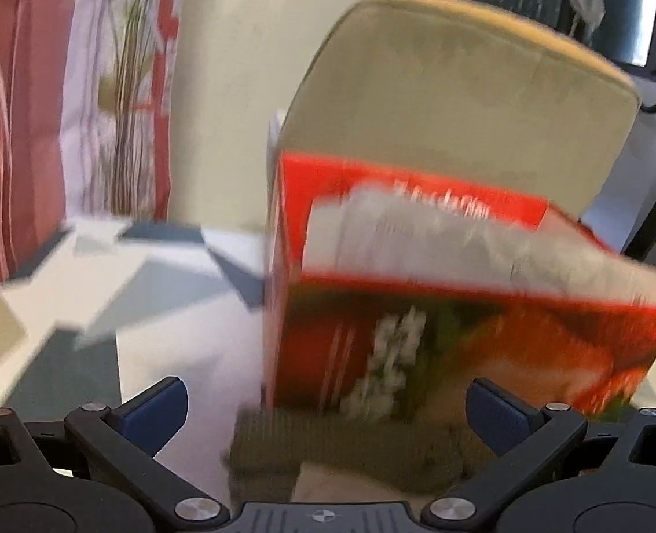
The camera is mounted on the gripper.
For this image, determine the depth of the patterned counter at (61, 328). (Unit: metres)
0.318 meters
Tell which is farther away: the crinkled silvery-white inner bag at (478, 248) or the surface at (498, 400).
The crinkled silvery-white inner bag at (478, 248)
How far is the surface at (545, 423) from me, looking through this camera (metres)?
0.092 meters
Judging from the image, how far is the patterned counter at (61, 328) from the crinkled silvery-white inner bag at (478, 248) (metres)?
0.331 meters
What is the depth value of the surface at (513, 312) (metres)?
0.233 meters
